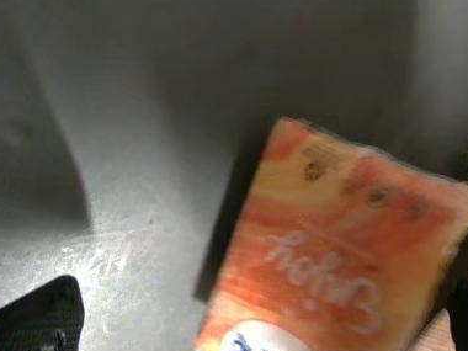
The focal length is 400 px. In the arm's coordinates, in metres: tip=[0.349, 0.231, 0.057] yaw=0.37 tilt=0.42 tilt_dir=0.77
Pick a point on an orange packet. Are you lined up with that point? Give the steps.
Orange packet: at (340, 262)
Spot straight below the gripper: (239, 268)
Offset right in the image: about 0.020 m
Offset up in the image: about 0.007 m
Image right, in the arm's axes = (cos(yaw), sin(yaw)) = (cos(0.37), sin(0.37)) = (0.932, 0.362)
Image up, in the arm's axes = (-sin(yaw), cos(yaw)) = (-0.362, 0.932)
Move = offset right * image right + offset up * image up = 0.020 * (0.932, 0.362) + 0.007 * (-0.362, 0.932) = (0.016, 0.014) m
Goal = tip + move = (0.349, 0.231) + (0.016, 0.014) = (0.365, 0.245) m
Distance to move = sqrt(0.016^2 + 0.014^2) = 0.021 m
Lined up (within 0.02 m)? 0.021 >= 0.02, so no
